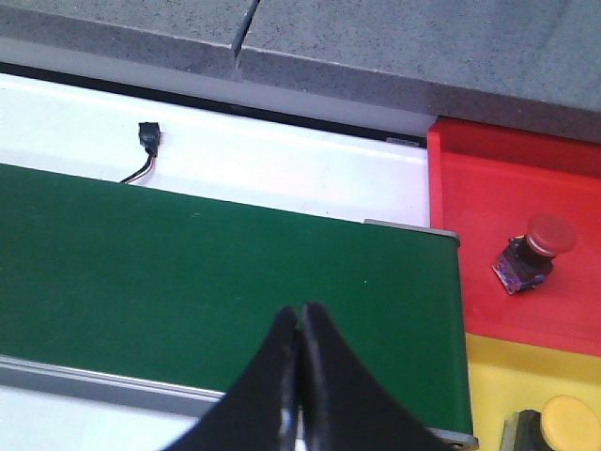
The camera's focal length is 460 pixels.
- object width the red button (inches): 1.4
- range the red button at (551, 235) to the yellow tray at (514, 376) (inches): 4.6
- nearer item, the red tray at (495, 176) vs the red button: red button
